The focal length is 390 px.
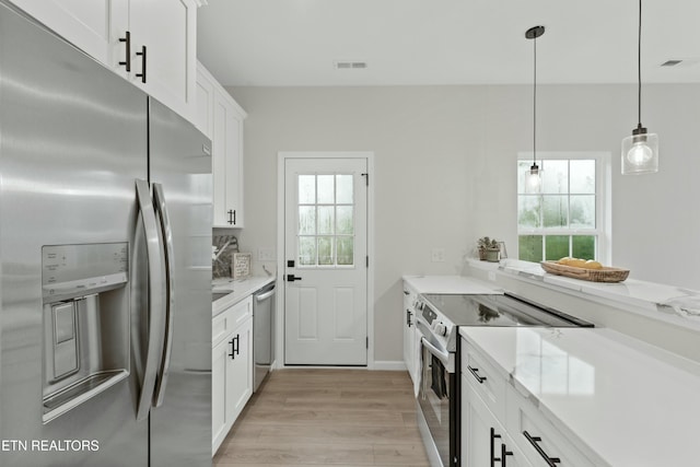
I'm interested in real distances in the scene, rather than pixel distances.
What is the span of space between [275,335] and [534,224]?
2.73 metres

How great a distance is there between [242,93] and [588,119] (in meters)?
3.33

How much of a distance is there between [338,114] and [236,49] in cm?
109

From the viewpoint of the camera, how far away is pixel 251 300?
2846 mm

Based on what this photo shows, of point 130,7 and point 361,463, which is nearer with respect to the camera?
point 130,7

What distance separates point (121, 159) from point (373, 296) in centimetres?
299

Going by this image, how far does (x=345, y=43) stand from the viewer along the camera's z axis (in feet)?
9.50

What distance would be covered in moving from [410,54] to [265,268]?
229cm

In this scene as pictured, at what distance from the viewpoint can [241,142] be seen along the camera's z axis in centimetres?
362

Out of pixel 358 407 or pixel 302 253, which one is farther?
pixel 302 253

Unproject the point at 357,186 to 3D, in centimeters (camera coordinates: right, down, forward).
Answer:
(7, -45, 371)

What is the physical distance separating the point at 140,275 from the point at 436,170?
123 inches

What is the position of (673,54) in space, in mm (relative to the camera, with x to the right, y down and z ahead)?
(2555, -1418, 3045)

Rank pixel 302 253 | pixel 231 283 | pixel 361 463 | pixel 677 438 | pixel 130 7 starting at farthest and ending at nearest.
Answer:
pixel 302 253
pixel 231 283
pixel 361 463
pixel 130 7
pixel 677 438

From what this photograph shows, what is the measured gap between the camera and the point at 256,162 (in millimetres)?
3717

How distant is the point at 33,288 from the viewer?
663 mm

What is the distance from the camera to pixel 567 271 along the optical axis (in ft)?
6.64

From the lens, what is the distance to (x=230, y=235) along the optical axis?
12.1 ft

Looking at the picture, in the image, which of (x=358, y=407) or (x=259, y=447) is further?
(x=358, y=407)

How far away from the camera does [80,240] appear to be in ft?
2.57

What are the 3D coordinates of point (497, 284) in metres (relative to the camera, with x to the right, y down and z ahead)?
(1.15, 0.40, 3.00)

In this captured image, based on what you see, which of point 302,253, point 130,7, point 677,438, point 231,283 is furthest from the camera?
point 302,253

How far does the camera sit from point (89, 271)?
81 cm
